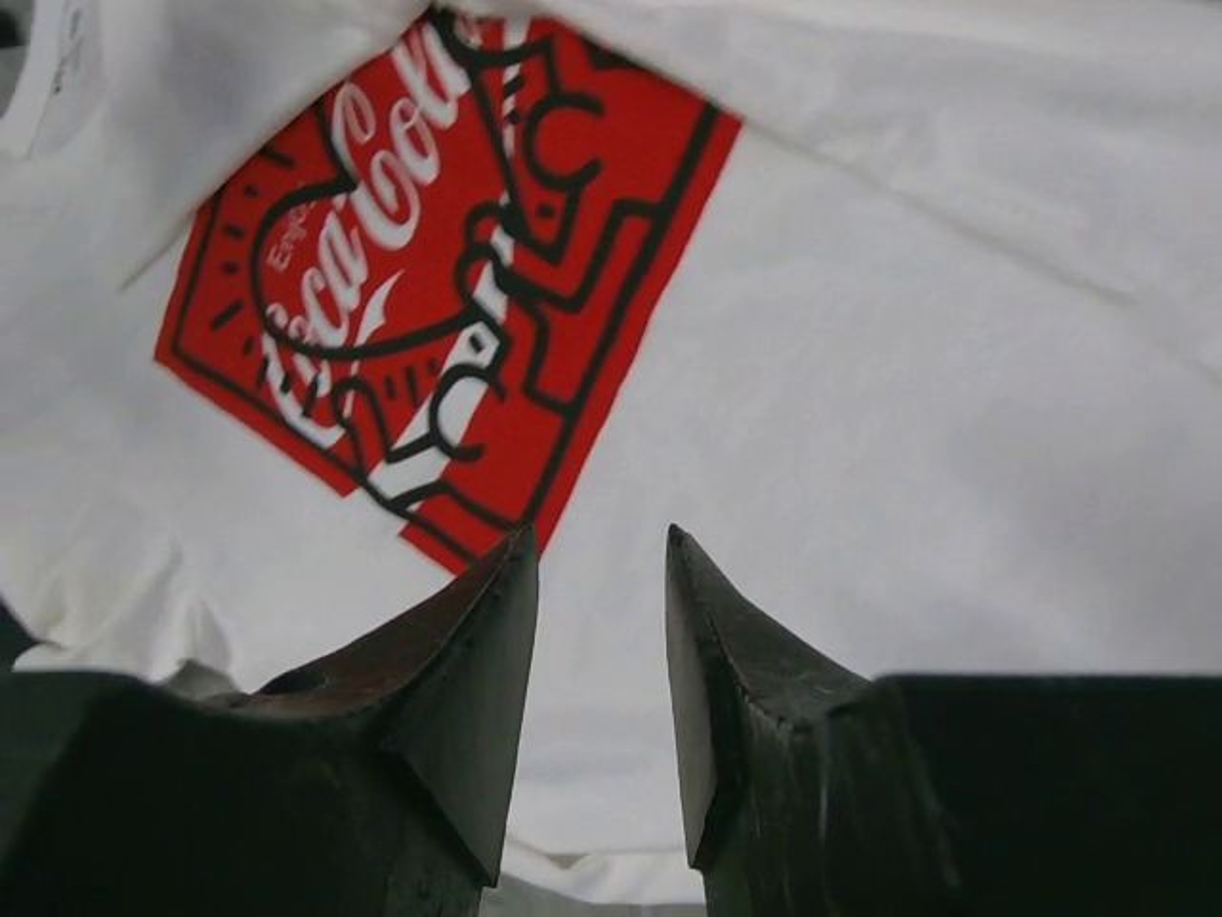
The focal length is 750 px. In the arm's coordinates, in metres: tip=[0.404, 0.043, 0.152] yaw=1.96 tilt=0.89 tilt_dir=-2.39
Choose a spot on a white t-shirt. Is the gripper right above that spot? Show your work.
White t-shirt: at (875, 333)
Going straight down, the gripper lands at: (766, 483)
Gap right in the image ≈ 0.038 m
Gap up in the image ≈ 0.053 m
Image right, in the arm's axes = (cos(yaw), sin(yaw)) = (cos(1.96), sin(1.96)) = (-0.379, 0.925)
Image up, in the arm's axes = (-sin(yaw), cos(yaw)) = (-0.925, -0.379)
Move = gap right × image right + gap up × image up = 0.038 × (-0.379, 0.925) + 0.053 × (-0.925, -0.379) = (-0.063, 0.015) m
Target = tip + move = (0.404, 0.043) + (-0.063, 0.015) = (0.341, 0.058) m
Length of the move = √((-0.063)² + 0.015²) = 0.065 m
Lined up (within 0.02 m)? 0.065 ≥ 0.02, so no
